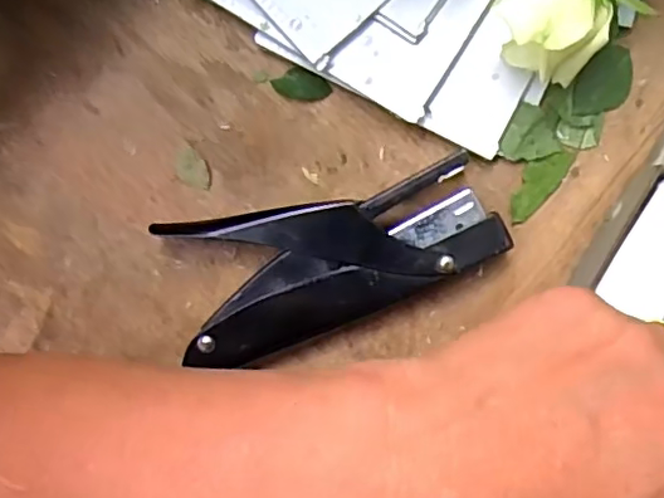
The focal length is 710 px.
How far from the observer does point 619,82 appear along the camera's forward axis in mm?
320

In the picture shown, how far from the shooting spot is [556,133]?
32.4 centimetres

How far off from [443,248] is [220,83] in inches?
5.05

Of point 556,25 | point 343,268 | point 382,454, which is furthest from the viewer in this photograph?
point 343,268

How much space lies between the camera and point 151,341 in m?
0.34

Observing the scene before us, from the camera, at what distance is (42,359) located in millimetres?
200

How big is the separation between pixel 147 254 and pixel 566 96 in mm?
205

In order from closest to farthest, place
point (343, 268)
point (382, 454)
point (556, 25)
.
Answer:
point (382, 454) → point (556, 25) → point (343, 268)

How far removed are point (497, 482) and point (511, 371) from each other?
0.090 feet

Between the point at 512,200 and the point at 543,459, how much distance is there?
17.5 cm

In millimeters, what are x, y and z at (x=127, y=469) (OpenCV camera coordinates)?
(-50, 54, 175)

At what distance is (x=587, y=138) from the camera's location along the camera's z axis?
326mm

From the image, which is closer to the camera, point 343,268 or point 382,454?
point 382,454

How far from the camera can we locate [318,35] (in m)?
0.31

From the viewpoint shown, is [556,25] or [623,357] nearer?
[623,357]

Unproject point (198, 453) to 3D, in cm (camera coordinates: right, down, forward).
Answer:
(-3.2, 5.0, 17.3)

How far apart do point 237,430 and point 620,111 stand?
0.24m

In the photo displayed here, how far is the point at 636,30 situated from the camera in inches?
12.74

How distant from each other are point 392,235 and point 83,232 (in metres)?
0.15

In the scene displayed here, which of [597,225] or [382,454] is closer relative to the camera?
[382,454]

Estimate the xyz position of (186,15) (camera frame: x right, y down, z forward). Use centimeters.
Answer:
(-6.7, -10.8, 33.1)

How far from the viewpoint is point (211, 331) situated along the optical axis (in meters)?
0.31

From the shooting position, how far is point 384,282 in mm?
308
